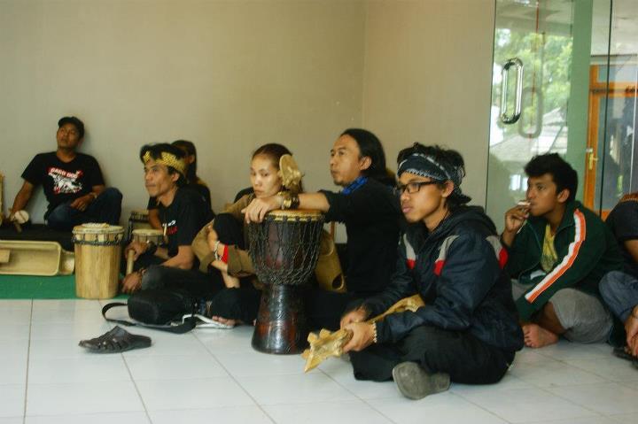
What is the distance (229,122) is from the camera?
7.44 m

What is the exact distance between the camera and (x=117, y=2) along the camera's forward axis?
707 centimetres

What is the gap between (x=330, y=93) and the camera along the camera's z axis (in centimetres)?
783

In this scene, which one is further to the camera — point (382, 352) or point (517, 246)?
point (517, 246)

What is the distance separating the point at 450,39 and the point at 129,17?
305cm

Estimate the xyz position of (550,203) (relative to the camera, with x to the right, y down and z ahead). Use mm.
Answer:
(1192, -46, 3934)

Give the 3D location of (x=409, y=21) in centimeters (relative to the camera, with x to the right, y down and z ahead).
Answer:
(79, -166, 668)

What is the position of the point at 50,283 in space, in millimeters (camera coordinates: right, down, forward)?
(-1837, 492, 5242)

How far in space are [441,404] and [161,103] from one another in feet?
17.0

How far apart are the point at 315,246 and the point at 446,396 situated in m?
0.96

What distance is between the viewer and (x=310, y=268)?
346cm

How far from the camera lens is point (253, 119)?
7.54m

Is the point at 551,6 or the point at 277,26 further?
the point at 277,26

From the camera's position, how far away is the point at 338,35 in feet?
25.7

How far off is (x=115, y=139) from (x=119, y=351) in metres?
4.14

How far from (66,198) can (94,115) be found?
3.02ft

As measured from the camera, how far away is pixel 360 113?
7934 mm

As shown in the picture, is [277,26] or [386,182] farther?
[277,26]

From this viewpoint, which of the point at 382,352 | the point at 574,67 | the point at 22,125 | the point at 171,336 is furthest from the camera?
the point at 22,125

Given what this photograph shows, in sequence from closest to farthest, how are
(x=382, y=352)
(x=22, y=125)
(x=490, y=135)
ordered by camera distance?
1. (x=382, y=352)
2. (x=490, y=135)
3. (x=22, y=125)

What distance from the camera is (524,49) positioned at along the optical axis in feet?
15.9

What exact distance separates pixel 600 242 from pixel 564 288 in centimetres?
28

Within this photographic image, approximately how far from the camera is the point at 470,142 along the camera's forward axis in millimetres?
5641
